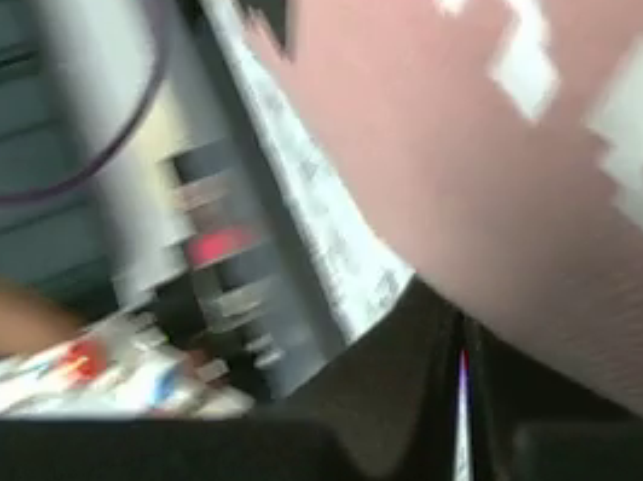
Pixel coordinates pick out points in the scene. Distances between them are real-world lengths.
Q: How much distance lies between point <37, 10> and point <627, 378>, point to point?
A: 2.67 meters
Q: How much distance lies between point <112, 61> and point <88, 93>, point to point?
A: 0.10 meters
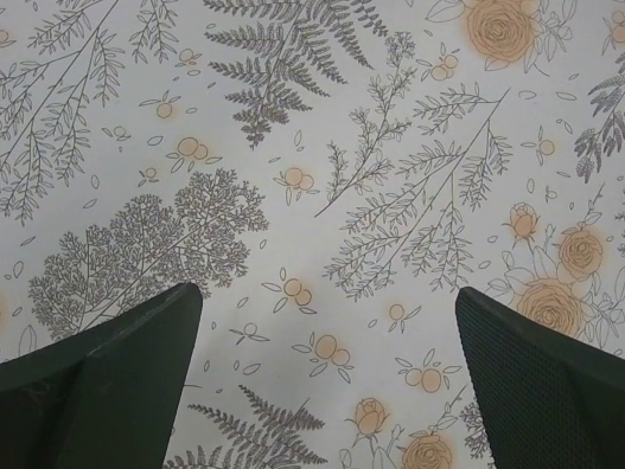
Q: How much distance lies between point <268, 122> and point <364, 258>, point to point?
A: 0.09 meters
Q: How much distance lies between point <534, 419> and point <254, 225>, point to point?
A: 0.19 meters
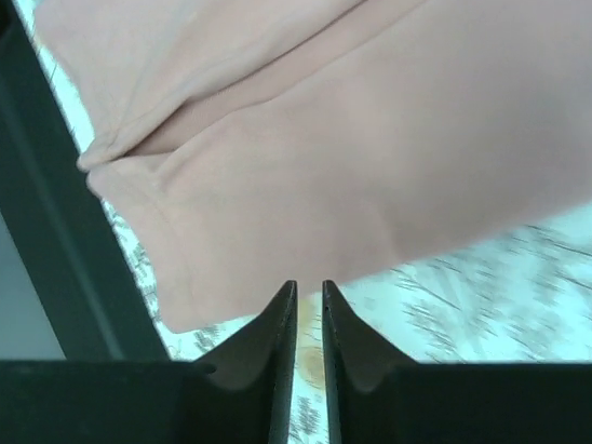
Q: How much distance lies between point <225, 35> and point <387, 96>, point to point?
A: 0.10 meters
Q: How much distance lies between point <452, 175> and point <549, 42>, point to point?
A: 0.06 meters
